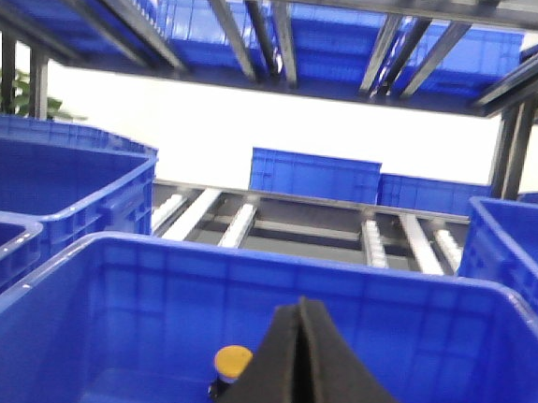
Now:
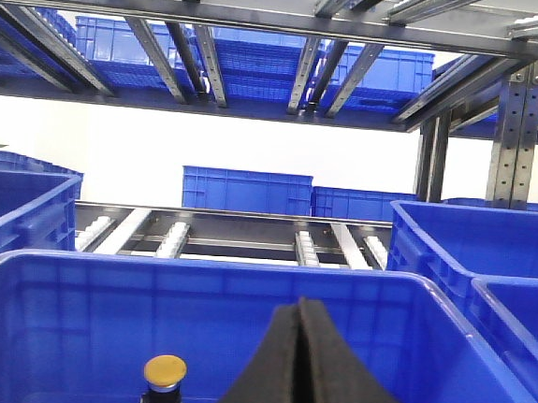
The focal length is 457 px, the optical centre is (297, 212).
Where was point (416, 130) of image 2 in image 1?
[497, 116]
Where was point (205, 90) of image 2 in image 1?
[277, 69]
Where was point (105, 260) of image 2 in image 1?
[182, 248]
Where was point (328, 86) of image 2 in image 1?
[405, 67]
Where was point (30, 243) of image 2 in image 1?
[111, 223]
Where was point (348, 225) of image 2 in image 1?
[418, 218]
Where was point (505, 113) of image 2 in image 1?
out of view
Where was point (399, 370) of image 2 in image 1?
[473, 383]
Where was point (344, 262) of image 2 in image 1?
[412, 256]
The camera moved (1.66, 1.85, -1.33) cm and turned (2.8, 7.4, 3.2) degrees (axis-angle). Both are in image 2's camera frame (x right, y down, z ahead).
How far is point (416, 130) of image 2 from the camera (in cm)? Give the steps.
In image 1: (497, 116)
Lens distortion: small
Corrected for the turn = (497, 116) rotated by (-2.8, -7.4, -3.2) degrees = (424, 134)
Shift in x = 424 - 416 = 8 px, too small to triangulate
Depth by eye ≈ 160.3 cm
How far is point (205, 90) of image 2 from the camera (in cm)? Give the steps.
In image 1: (277, 69)
Lens distortion: small
Corrected for the turn = (277, 69) rotated by (-2.8, -7.4, -3.2) degrees = (211, 94)
Shift in x = 211 - 205 = 6 px, too small to triangulate
Depth by eye ≈ 143.0 cm
